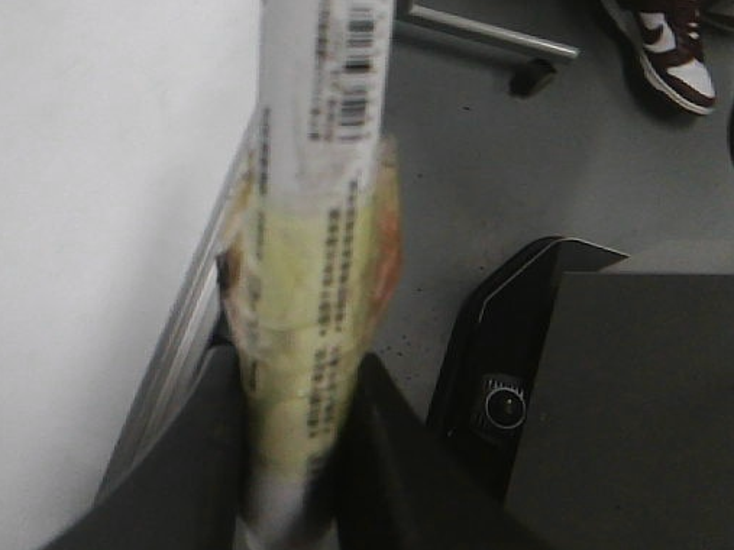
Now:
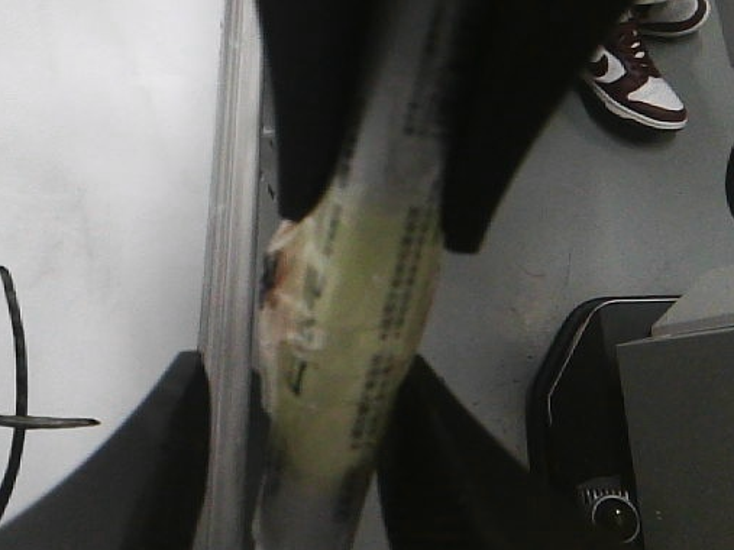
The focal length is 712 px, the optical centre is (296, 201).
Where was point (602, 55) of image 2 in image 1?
[660, 25]
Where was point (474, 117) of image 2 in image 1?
moved
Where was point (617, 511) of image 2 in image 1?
[509, 401]
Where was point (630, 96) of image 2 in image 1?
[670, 70]
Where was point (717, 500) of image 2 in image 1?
[600, 407]
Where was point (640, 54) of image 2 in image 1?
[694, 34]
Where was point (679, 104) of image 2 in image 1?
[711, 93]
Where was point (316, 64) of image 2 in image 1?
moved
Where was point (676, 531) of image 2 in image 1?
[554, 428]
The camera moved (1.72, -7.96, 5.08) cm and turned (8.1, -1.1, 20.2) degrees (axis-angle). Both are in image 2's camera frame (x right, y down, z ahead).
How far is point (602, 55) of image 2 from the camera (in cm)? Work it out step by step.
Match in image 1: (660, 25)
Lens distortion: small
With the camera's turn undone = (660, 25) rotated by (-8.1, 1.1, -20.2) degrees = (600, 13)
Shift in y = 13 − 55 = -42 px
Pixels from centre = 13 − 201 = -188 px
Depth = (focal length × move down − pixels from centre × move ahead) ÷ shift = (712 × (-7.96) − (-188) × 5.08) ÷ (-42) = (-5667.52 − (-955.04)) ÷ (-42) = -4712.48 ÷ (-42) = 112.2 cm
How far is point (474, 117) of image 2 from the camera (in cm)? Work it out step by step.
Match in image 1: it moved, so can't triangulate
Depth ≈ 8.1 cm
